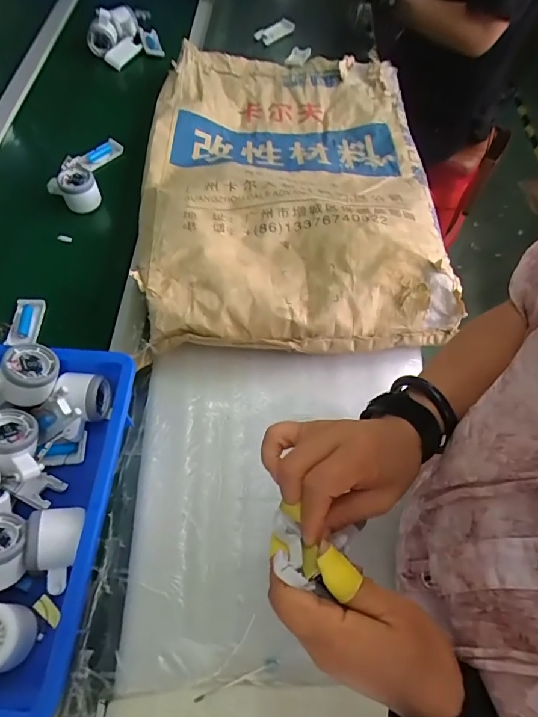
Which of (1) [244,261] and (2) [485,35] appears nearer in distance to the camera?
(1) [244,261]

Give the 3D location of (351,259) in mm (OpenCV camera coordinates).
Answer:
(110, -132, 593)

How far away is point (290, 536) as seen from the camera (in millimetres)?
293

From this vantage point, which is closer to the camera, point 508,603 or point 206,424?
point 508,603

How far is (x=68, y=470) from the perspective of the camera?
0.54m

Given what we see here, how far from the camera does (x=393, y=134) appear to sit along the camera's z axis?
85.4 centimetres

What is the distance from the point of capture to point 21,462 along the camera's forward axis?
1.577 ft

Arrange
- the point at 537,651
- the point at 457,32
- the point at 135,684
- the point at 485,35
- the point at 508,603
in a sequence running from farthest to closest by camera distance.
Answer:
the point at 485,35, the point at 457,32, the point at 135,684, the point at 508,603, the point at 537,651

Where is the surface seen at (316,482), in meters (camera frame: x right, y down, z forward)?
(0.030, 0.077, 0.276)

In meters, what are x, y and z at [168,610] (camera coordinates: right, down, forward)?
(-0.106, 0.268, 0.470)

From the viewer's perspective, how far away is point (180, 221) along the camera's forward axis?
0.64 m

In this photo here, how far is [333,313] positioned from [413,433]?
27.7 centimetres

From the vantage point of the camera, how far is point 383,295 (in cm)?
59.6

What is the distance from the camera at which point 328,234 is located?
24.49 inches

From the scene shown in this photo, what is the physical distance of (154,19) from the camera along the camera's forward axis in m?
1.03

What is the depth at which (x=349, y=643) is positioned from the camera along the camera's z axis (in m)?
0.25

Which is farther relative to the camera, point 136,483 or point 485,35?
point 485,35

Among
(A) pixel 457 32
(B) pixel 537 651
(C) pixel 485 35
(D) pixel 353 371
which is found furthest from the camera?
(C) pixel 485 35

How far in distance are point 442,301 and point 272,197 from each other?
11.36 inches

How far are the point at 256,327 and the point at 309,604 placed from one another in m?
0.37

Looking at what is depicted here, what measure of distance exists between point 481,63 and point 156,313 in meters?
1.07

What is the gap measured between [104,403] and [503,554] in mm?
468

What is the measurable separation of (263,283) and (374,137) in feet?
1.45
